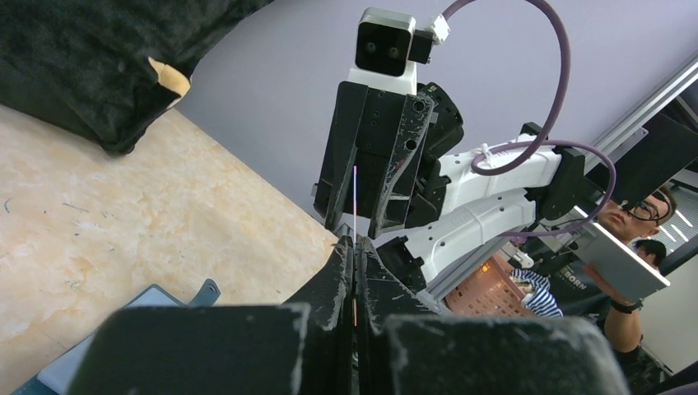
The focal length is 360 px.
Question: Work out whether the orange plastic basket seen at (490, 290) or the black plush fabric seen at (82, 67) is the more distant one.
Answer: The orange plastic basket

